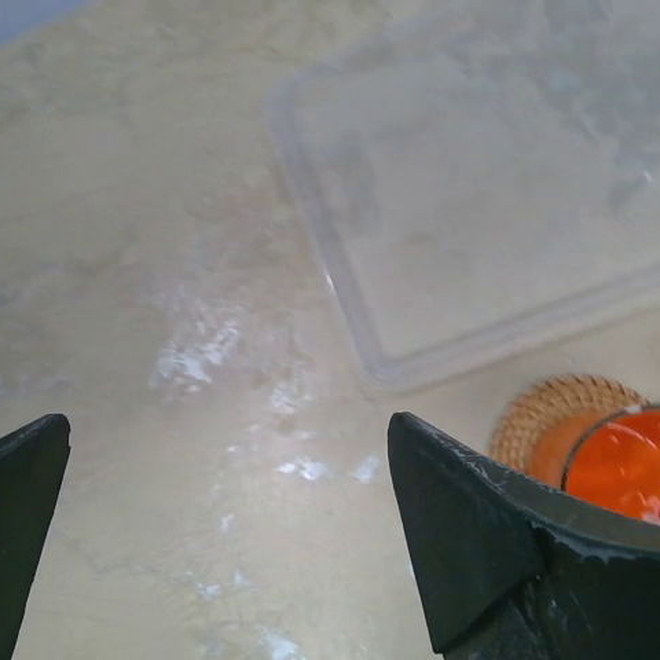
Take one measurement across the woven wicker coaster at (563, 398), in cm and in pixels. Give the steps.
Actual size: about 8.7 cm
Opposite edges: (490, 450), (615, 380)
Size in pixels = sqrt((615 - 490)^2 + (450 - 380)^2) = 143 px
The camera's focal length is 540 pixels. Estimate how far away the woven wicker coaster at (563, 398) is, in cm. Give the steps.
Distance from the camera = focal length * actual size / size in pixels = 540 * 8.7 / 143 = 32.9 cm
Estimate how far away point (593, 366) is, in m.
0.338
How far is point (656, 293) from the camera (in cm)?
33.5
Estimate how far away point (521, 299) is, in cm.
35.4
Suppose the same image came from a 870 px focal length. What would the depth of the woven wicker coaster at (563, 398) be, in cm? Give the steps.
Distance from the camera = focal length * actual size / size in pixels = 870 * 8.7 / 143 = 52.9 cm
